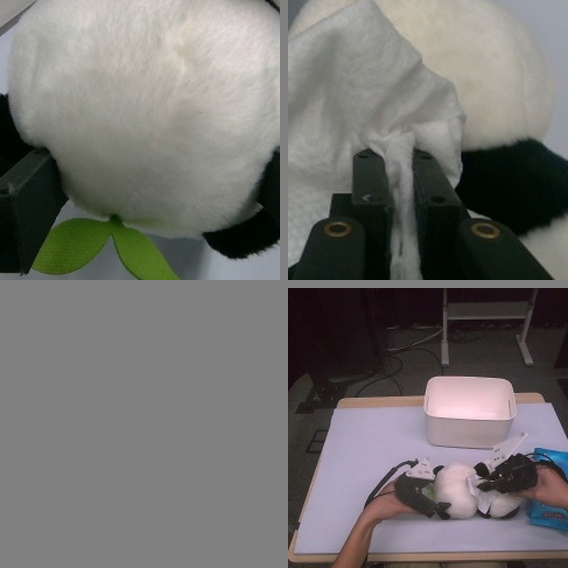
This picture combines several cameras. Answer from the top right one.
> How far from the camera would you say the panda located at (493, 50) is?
About 153 millimeters
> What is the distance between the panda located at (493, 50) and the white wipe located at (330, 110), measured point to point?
About 81 millimeters
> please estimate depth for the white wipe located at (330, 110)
About 104 millimeters
